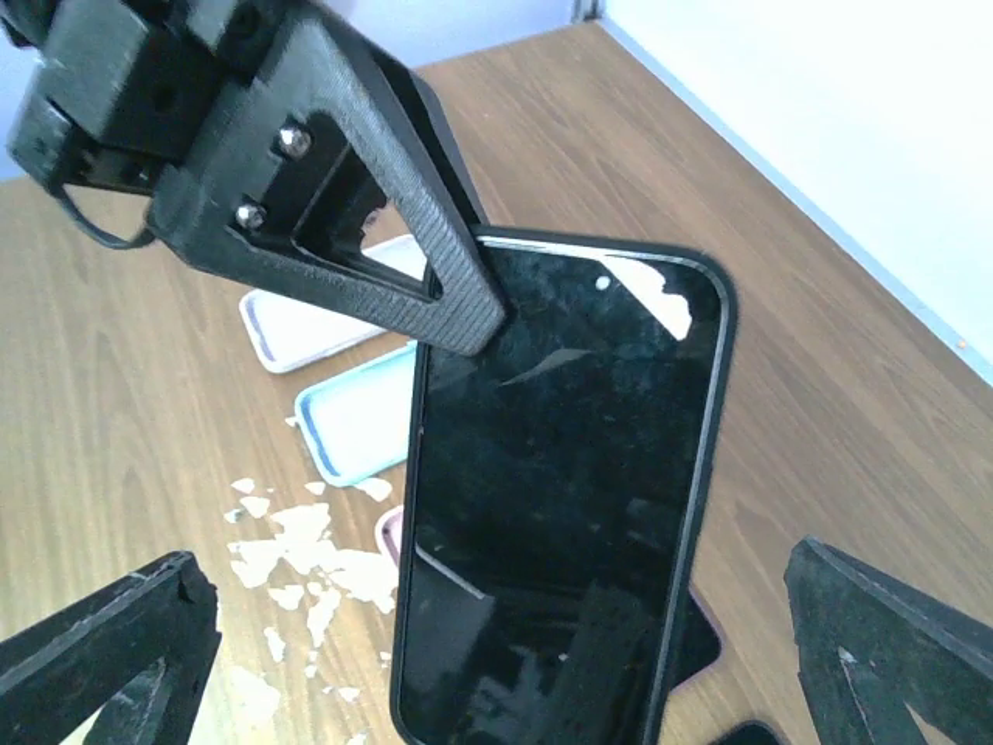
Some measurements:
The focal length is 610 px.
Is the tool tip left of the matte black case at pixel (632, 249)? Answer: Yep
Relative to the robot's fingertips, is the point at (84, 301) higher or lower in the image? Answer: Higher
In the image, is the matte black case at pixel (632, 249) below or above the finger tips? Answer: Above
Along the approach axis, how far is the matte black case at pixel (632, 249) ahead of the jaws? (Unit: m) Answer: Approximately 0.062 metres
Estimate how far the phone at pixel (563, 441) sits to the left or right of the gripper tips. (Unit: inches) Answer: Right: 0.6 inches
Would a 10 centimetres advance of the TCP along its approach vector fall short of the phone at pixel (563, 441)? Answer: Nope
